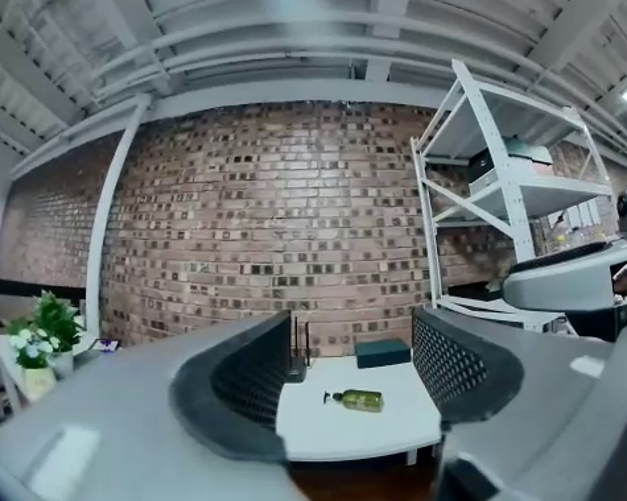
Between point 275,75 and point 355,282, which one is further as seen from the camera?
point 275,75

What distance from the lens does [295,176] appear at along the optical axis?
1.098 metres

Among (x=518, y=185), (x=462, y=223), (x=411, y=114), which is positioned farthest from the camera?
(x=411, y=114)

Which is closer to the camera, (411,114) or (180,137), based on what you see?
(411,114)

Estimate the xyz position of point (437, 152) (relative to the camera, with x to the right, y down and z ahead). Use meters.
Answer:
(0.733, -0.579, 0.945)

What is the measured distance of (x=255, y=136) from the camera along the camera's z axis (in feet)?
3.796

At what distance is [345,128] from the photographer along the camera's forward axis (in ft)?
3.646

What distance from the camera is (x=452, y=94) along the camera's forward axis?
21.70 inches

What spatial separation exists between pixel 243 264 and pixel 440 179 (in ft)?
4.112

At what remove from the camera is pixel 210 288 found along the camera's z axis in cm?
106.3

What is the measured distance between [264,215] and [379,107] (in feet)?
3.529

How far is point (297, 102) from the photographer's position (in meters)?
1.168

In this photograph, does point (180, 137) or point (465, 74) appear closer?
point (465, 74)

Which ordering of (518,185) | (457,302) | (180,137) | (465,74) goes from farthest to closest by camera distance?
(180,137) > (457,302) > (465,74) > (518,185)

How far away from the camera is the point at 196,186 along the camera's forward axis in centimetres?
114.9

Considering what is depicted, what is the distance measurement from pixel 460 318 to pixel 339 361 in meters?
0.970

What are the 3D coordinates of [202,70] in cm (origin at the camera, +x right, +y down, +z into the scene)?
(-115.6, -162.8, 136.1)

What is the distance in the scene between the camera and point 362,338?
3.152 feet

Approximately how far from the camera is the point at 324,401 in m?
0.589

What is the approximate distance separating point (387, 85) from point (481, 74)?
789mm

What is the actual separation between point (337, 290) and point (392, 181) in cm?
69.4

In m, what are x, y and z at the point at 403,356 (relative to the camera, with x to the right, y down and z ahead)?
(0.373, 0.483, 0.788)

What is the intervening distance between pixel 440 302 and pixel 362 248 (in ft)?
1.569
